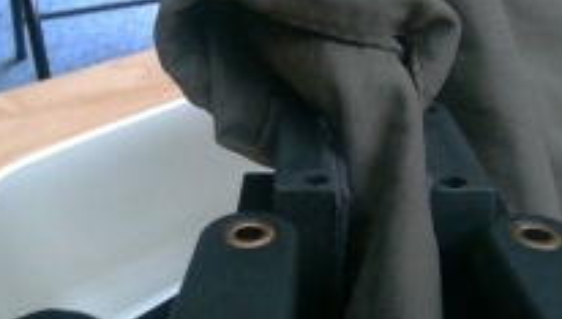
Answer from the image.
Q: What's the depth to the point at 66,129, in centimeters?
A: About 38.0 cm.
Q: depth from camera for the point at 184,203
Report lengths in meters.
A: About 0.307 m.
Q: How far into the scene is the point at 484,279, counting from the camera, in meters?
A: About 0.071 m.
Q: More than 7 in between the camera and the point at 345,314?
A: No.
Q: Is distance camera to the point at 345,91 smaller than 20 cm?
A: Yes.
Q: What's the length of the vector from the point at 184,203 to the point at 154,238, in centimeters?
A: About 2.4 cm.
